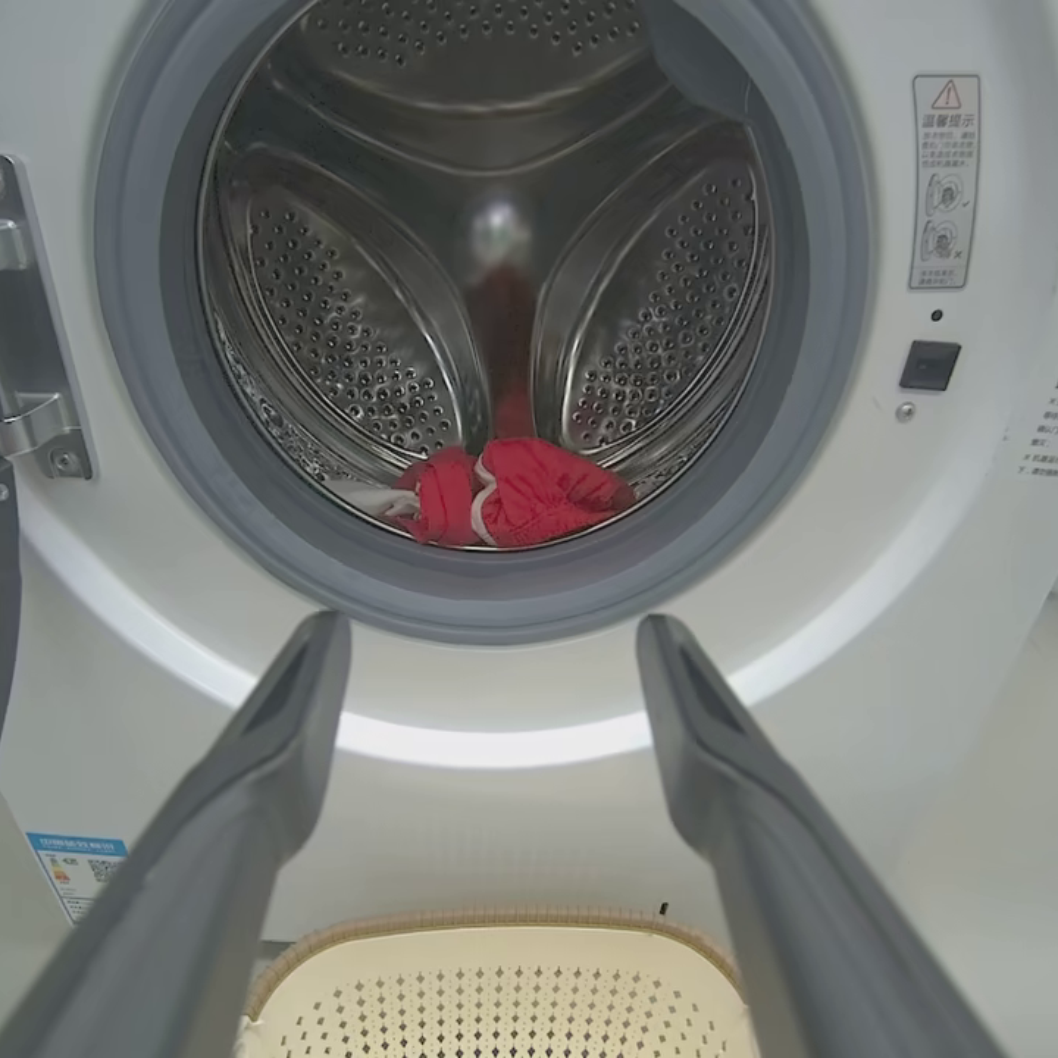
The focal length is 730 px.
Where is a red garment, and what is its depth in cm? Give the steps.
Pixel: (516, 497)
Edge pixels: (420, 504), (620, 480)
Size in pixels = √((620 − 420)² + (504 − 480)²) = 201 px
True size ≈ 12.0 cm
Depth = focal length × true size / size in pixels = 730 × 12.0 / 201 = 43.6 cm
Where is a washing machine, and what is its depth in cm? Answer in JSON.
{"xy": [144, 259], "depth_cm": 29.6}
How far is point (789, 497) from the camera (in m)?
0.34
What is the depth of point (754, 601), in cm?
36.8
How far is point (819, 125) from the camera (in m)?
0.26
